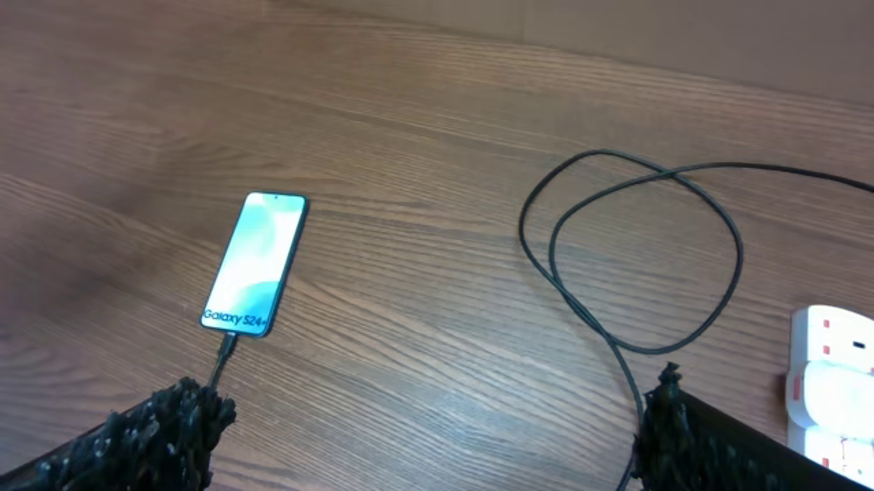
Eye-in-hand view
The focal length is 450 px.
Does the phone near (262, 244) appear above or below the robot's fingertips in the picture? above
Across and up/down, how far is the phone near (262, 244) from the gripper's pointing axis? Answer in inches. 7.3 inches left, then 5.0 inches down
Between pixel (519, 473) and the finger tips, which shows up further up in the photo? the finger tips
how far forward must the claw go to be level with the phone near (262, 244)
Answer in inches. about 14.0 inches
